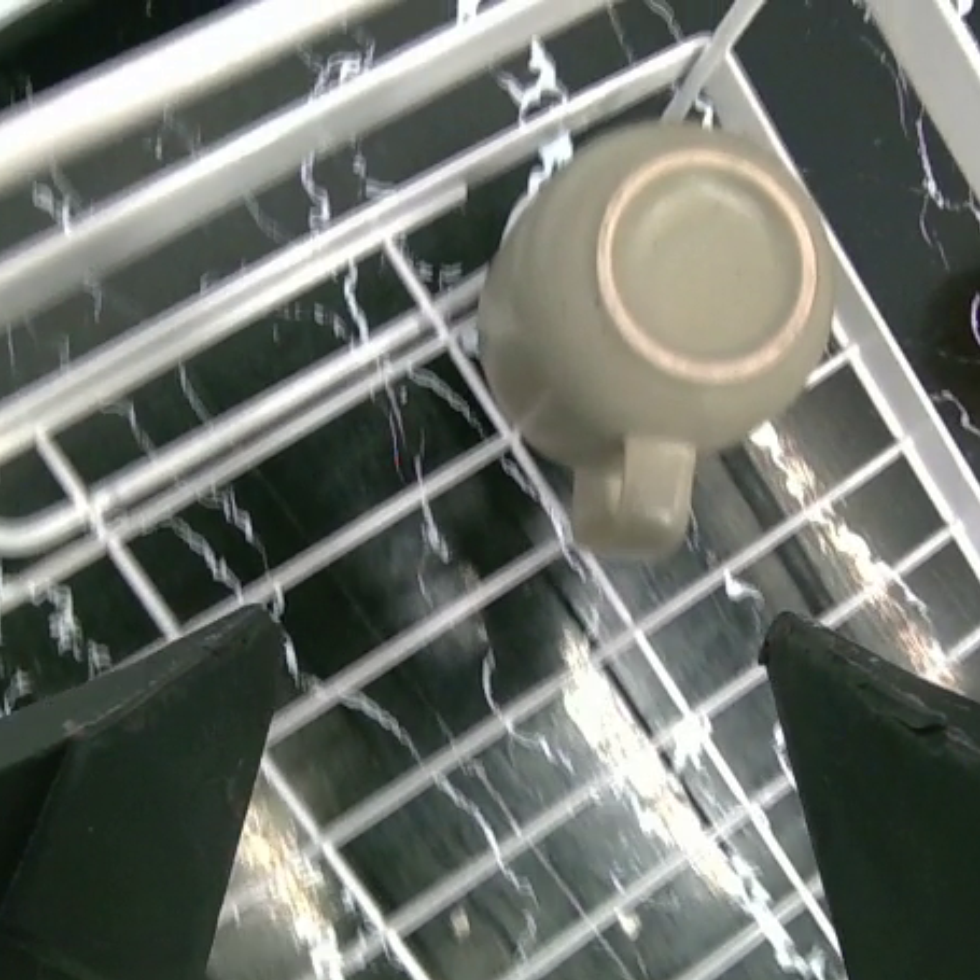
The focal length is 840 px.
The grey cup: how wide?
roughly 2.3 in
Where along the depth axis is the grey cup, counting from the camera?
roughly 5.6 in
